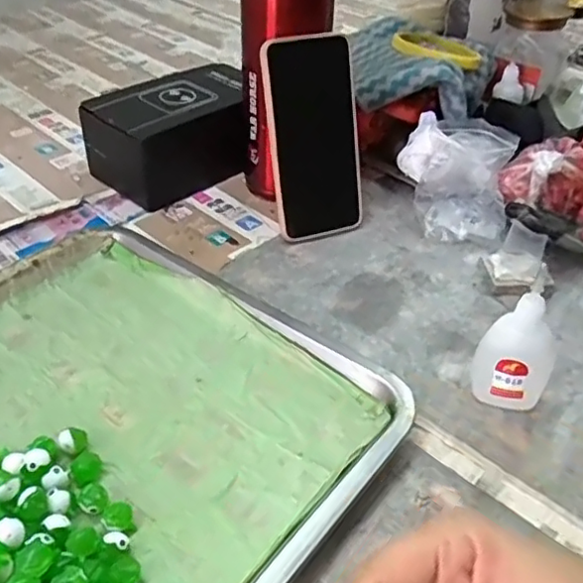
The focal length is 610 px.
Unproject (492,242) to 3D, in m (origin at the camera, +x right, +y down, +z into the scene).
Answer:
(0.174, -0.043, 0.529)

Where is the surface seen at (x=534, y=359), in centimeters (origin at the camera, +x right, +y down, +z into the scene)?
(14.7, 4.1, 36.9)

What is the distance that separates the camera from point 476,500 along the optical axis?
342 millimetres

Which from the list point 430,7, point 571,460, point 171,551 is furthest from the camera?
point 430,7

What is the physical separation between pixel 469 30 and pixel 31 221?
0.54 meters

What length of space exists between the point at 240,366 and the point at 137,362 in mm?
71

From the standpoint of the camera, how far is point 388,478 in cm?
34.9

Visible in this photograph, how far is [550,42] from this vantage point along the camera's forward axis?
637 millimetres

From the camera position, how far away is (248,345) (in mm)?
426

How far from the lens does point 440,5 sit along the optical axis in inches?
28.21

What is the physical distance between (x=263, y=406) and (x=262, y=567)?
0.11m

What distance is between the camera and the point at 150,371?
0.41m

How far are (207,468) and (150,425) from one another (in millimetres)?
49

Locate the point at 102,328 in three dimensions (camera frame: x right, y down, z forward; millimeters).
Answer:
(-137, 27, 441)

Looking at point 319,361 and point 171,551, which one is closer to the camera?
point 171,551

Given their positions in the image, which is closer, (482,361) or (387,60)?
(482,361)

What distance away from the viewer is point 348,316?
1.505 feet

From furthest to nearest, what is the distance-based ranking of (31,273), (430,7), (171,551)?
(430,7), (31,273), (171,551)

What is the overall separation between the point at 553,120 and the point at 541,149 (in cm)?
12.4

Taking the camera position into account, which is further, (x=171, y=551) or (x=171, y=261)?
(x=171, y=261)

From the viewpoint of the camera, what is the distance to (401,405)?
0.37 meters

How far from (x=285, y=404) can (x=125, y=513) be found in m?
0.12

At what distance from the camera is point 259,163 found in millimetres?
564
